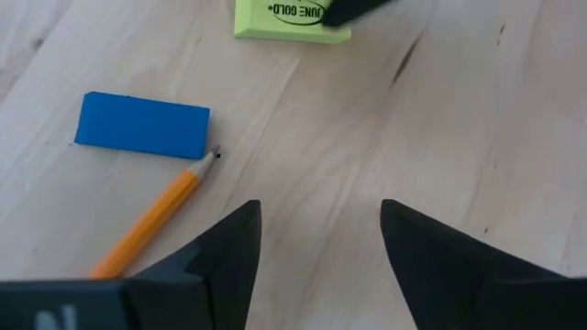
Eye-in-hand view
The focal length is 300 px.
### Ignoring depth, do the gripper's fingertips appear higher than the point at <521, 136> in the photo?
no

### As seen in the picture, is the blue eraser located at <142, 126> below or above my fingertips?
above

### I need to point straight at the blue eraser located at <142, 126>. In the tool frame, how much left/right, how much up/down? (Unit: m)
left: 0.069 m, up: 0.029 m

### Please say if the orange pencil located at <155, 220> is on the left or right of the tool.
left

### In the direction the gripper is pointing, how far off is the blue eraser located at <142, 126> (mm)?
approximately 16 mm

